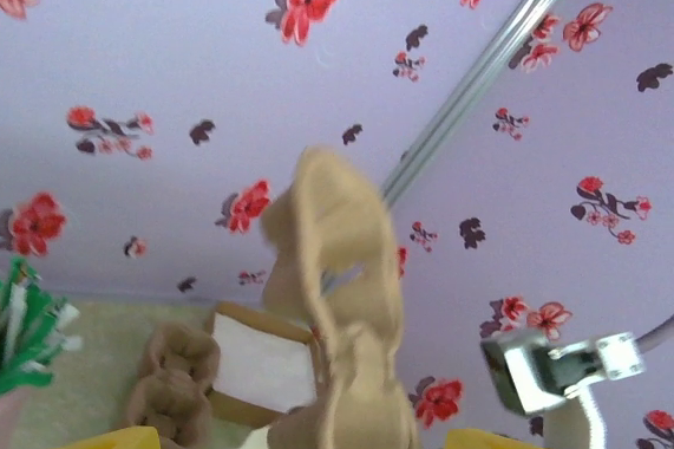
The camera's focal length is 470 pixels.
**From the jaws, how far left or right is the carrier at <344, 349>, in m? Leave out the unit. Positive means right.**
0.018

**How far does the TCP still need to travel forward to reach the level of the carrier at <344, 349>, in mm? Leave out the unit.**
99

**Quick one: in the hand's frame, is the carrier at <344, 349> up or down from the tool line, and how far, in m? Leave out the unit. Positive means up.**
-0.058

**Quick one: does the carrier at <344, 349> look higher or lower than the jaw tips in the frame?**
higher

